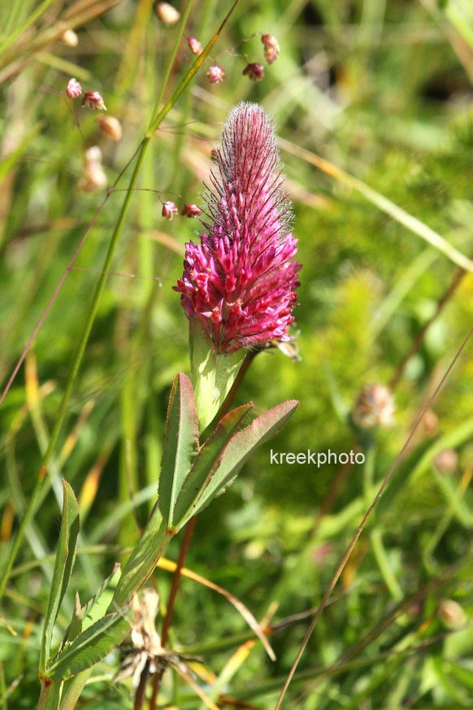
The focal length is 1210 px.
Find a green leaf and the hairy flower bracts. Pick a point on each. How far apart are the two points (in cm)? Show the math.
Green leaf: at (61, 568), depth ≈ 24.2 cm
Hairy flower bracts: at (244, 242), depth ≈ 24.0 cm
Gap across the image ≈ 7.4 cm
Depth gap = 24.2 - 24.0 = 0.2 cm
Straight-line distance = √(gap across the image² + depth gap²) = √(7.4² + 0.2²) = 7.4 cm
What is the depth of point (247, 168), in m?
0.241
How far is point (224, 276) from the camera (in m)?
0.240
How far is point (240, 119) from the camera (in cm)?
24.1
